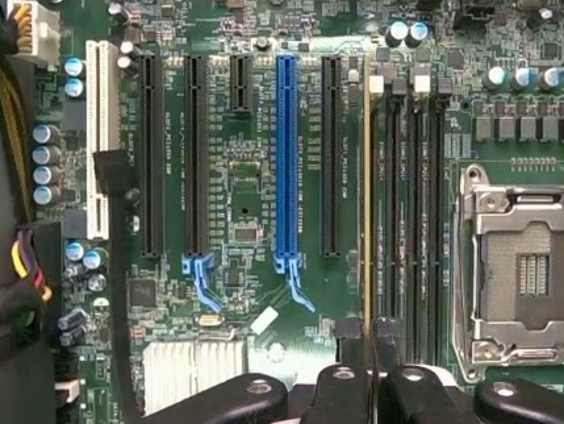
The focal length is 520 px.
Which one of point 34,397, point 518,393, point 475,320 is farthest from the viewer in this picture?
point 475,320

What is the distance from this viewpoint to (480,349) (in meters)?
0.238

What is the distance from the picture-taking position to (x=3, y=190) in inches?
9.23

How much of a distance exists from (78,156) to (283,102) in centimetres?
9.7

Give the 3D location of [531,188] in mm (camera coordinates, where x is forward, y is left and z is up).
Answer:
(231, -116, 10)

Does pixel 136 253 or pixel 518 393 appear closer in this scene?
pixel 518 393

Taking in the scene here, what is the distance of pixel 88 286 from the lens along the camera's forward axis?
0.249 m

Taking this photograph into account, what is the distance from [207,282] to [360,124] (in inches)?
3.92

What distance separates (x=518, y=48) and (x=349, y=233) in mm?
118

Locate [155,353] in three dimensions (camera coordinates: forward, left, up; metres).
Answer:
(0.238, 0.055, -0.062)

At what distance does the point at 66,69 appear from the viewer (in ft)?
0.762

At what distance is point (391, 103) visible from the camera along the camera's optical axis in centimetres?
22.3

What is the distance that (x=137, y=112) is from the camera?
9.48 inches

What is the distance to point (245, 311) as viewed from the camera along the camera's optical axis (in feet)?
0.807

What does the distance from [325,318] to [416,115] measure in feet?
0.337

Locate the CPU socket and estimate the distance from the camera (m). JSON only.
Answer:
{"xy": [534, 265], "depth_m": 0.235}

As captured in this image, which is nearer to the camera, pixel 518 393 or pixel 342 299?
pixel 518 393

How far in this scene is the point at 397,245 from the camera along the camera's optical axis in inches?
9.35

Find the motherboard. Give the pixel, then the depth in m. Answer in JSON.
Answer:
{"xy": [237, 186], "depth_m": 0.241}
